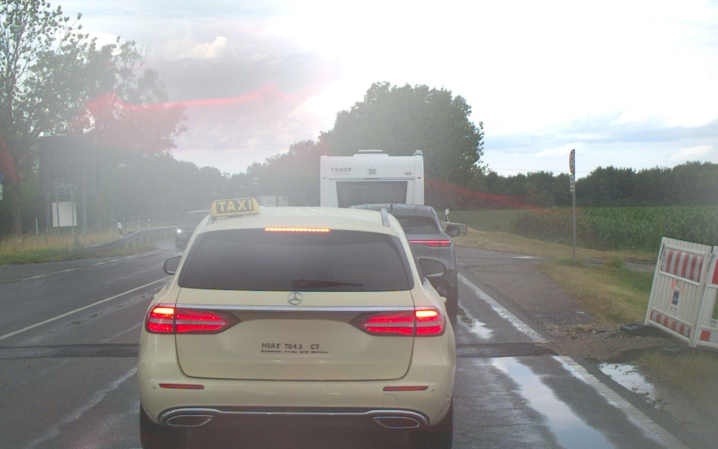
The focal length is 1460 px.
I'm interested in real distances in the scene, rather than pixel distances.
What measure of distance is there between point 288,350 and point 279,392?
23 centimetres

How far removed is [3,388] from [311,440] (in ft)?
17.2

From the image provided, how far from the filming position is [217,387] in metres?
7.60

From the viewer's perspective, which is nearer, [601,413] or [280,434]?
[280,434]

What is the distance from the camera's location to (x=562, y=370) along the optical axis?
13453 mm

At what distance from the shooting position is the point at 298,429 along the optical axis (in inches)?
295

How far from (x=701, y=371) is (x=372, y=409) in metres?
6.04

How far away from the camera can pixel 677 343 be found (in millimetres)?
15645

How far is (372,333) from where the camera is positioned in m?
7.61

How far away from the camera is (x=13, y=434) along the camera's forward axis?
31.5ft

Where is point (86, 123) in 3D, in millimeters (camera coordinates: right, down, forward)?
(-11858, -4380, 63671)

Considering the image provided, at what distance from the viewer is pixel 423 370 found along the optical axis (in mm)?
7638

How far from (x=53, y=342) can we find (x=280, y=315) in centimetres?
921

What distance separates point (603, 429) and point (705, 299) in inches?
193

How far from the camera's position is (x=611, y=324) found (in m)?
18.9

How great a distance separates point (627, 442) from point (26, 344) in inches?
336

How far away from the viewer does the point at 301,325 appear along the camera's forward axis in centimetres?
762

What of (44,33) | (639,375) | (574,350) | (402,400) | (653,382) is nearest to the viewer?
(402,400)

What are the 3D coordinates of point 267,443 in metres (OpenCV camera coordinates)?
(-0.47, 1.12, 7.57)

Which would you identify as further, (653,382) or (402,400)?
(653,382)

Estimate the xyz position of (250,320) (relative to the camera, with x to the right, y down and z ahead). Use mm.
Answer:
(-563, 495, 7607)

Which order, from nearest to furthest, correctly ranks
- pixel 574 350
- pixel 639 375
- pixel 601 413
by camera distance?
pixel 601 413, pixel 639 375, pixel 574 350

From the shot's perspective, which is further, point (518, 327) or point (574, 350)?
point (518, 327)
